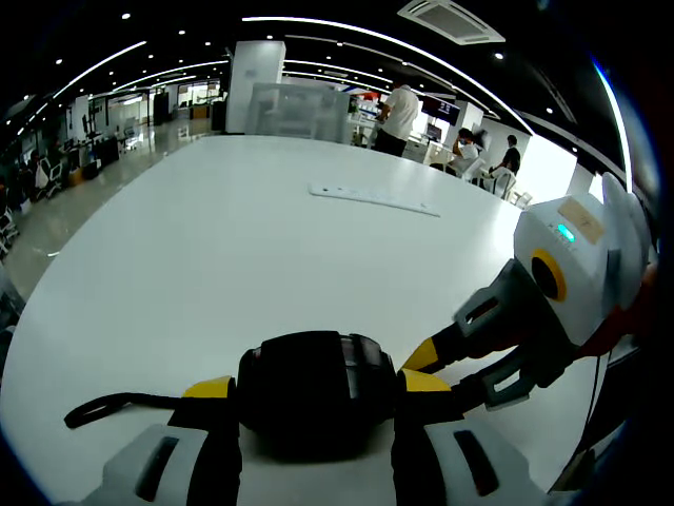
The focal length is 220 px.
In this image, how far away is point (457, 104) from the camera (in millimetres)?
4241

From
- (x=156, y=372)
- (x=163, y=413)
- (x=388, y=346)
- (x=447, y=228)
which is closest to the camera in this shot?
(x=163, y=413)

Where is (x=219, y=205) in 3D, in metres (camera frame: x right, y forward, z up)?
(-0.164, 0.311, 0.095)

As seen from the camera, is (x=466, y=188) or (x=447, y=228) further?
(x=466, y=188)

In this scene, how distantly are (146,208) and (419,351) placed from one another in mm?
419

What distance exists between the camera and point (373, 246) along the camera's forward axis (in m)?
0.30

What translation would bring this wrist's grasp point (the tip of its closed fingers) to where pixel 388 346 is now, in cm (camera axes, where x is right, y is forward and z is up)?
(5.2, 7.1, -1.3)

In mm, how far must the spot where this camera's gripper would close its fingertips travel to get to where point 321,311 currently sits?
91

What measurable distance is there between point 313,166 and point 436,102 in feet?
17.02

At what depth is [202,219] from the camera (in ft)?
0.91

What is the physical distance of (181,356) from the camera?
0.461 feet

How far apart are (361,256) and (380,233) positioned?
0.247 feet

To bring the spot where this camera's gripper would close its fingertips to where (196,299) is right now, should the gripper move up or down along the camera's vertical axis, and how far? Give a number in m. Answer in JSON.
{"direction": "up", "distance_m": 0.027}

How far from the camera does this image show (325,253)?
0.882 feet

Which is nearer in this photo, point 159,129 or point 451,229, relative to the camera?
point 451,229

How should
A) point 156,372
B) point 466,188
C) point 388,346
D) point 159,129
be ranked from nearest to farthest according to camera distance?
point 156,372 → point 388,346 → point 466,188 → point 159,129

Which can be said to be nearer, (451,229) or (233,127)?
(451,229)

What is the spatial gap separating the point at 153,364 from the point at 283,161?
0.52m

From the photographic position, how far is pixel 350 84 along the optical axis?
4862 millimetres

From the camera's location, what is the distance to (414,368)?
0.479 ft

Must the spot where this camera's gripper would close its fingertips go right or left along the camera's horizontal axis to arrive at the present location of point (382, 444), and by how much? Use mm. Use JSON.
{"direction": "right", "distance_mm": 37}

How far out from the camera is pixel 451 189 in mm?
694

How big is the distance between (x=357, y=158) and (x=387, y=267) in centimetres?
54.3

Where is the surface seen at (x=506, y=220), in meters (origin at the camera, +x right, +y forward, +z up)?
(0.683, 0.633, 0.172)

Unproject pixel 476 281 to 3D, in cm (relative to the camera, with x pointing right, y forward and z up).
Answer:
(23.4, 29.0, -2.4)

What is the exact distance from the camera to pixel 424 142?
3.31m

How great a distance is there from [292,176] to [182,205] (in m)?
0.23
